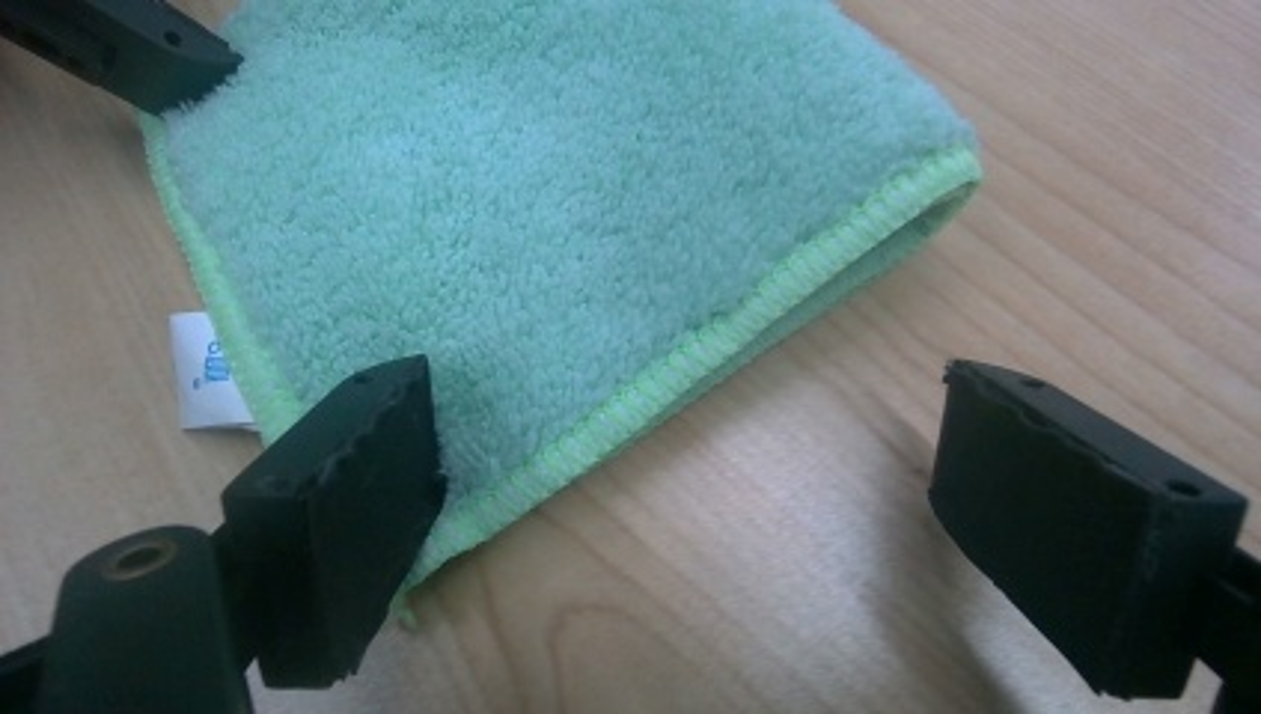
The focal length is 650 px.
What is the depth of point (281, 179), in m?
0.111
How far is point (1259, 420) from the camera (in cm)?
10.6
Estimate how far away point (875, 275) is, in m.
0.120
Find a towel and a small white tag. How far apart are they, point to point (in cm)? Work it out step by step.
Towel: at (563, 191), depth ≈ 10.1 cm
Small white tag: at (212, 406), depth ≈ 11.1 cm
Gap across the image ≈ 7.1 cm
Depth gap = 11.1 - 10.1 = 1.0 cm
Straight-line distance = sqrt(gap across the image^2 + depth gap^2) = sqrt(7.1^2 + 1.0^2) = 7.2 cm
